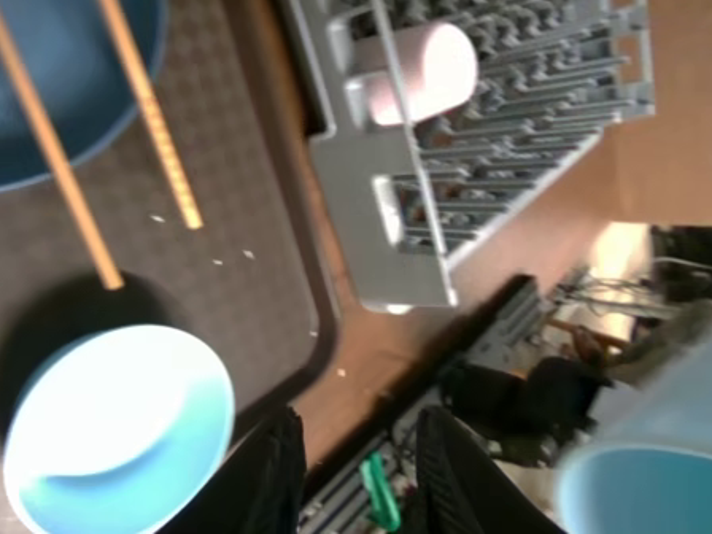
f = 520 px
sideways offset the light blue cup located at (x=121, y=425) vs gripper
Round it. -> left 14 centimetres
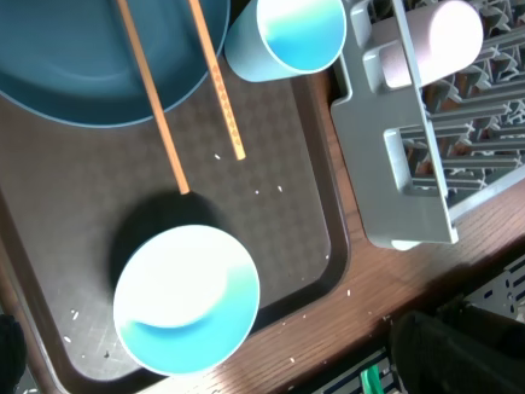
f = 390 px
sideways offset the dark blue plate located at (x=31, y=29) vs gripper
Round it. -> left 13 centimetres
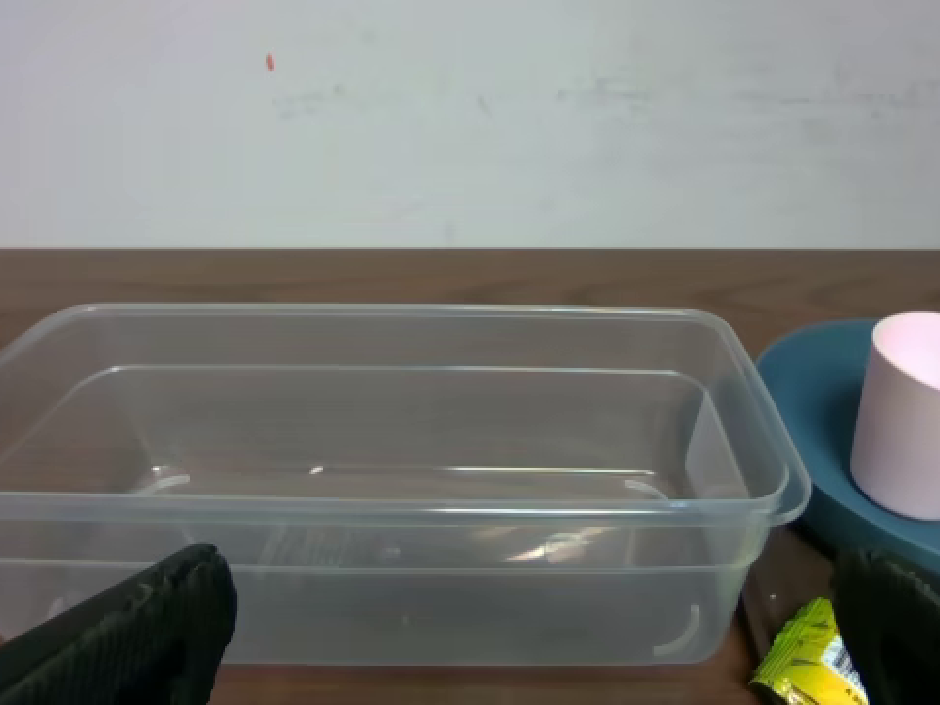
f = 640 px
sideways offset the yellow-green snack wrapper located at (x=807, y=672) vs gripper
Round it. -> right 10 centimetres
